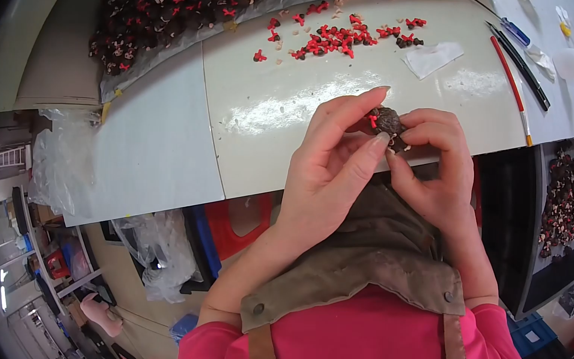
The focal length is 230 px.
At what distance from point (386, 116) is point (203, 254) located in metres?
0.57

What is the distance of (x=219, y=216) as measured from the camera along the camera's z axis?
2.226 ft

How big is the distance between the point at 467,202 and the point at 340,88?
169 millimetres

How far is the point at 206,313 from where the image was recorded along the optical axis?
263 mm

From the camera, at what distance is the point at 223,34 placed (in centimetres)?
24.6

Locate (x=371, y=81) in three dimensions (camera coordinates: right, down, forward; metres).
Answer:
(0.085, -0.102, 0.213)

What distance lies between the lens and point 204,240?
590 millimetres

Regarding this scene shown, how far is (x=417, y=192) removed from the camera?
176 millimetres

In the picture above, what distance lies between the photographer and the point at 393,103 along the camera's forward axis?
0.21m

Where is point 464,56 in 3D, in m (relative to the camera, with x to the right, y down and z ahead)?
(0.195, -0.142, 0.175)

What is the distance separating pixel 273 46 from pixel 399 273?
282 mm

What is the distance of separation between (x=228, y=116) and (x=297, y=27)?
0.13 metres

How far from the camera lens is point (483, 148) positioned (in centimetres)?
19.0

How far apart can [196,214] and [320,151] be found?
48.3cm

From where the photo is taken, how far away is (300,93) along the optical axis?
0.23 meters

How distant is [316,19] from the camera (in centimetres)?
21.6

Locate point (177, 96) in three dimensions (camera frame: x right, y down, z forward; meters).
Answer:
(-0.150, -0.110, 0.271)

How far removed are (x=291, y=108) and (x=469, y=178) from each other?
187mm
